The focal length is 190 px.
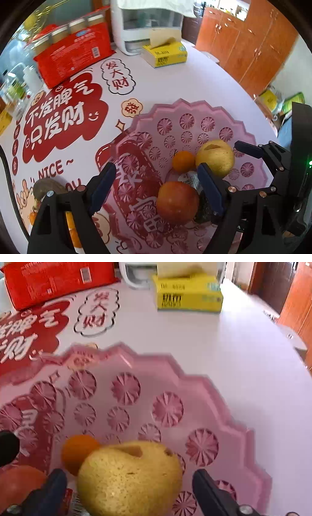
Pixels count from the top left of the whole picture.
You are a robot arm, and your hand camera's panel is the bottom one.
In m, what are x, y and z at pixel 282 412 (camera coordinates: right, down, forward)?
(0.179, 0.024, 0.219)

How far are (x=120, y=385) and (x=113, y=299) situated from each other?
30.0 centimetres

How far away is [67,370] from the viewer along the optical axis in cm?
16.7

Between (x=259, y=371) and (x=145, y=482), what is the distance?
0.834 ft

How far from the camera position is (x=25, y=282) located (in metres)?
0.33

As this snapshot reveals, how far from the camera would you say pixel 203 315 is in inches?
13.64

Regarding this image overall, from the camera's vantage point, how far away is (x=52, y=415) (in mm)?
166

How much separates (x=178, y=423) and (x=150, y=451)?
0.05 metres

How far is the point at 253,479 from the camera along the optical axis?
0.337 ft

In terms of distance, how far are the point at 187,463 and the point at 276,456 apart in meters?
0.13

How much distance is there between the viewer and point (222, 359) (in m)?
0.27

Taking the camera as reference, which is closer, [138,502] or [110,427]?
[138,502]

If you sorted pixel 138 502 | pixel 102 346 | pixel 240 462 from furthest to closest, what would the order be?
pixel 102 346 > pixel 240 462 > pixel 138 502

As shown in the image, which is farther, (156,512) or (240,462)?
(240,462)

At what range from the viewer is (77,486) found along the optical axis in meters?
0.10

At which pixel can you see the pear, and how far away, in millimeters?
(130, 483), 89 millimeters

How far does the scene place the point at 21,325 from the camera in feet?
1.10

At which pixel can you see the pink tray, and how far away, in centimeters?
(202, 408), 14.4 centimeters

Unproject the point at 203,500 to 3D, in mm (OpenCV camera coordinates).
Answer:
(29, 61, 90)
